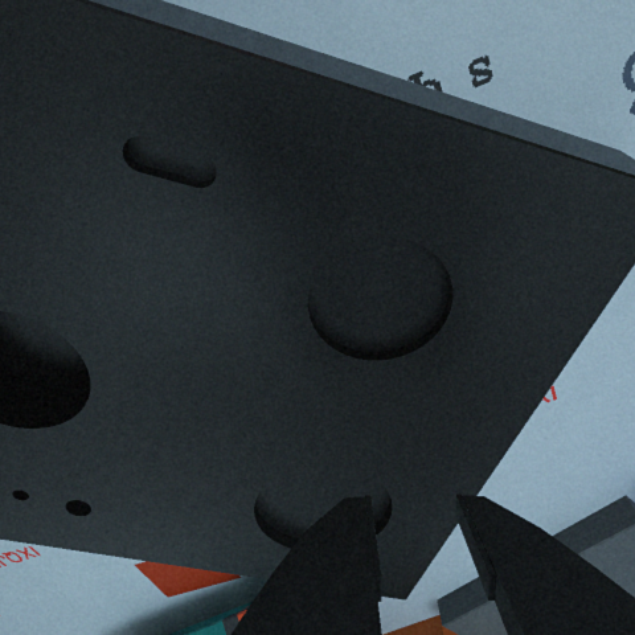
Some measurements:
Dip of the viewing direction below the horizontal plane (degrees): 57 deg
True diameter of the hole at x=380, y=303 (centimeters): 3 centimeters
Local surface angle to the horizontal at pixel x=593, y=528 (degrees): 90 deg
